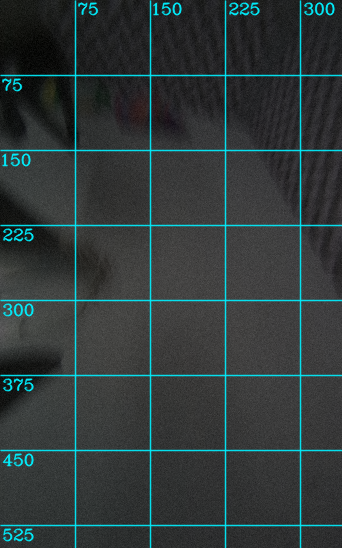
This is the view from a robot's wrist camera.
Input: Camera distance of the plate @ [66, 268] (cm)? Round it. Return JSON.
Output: {"value_cm": 23}
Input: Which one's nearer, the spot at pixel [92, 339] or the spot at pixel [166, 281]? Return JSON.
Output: {"value": "spot at pixel [92, 339]"}
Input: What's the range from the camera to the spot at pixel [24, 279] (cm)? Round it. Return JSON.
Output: {"value_cm": 22}
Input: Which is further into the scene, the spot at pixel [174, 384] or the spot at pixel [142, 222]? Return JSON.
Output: {"value": "spot at pixel [142, 222]"}
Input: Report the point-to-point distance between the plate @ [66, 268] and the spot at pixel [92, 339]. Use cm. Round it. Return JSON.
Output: {"value_cm": 9}
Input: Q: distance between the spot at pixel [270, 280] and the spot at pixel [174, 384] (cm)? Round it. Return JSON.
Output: {"value_cm": 21}
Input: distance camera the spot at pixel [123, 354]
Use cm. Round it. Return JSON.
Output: {"value_cm": 20}
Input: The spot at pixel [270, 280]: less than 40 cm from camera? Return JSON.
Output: {"value": true}
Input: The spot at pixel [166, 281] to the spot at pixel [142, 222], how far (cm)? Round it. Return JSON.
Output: {"value_cm": 11}
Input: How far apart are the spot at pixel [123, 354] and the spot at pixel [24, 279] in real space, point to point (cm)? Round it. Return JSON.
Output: {"value_cm": 13}
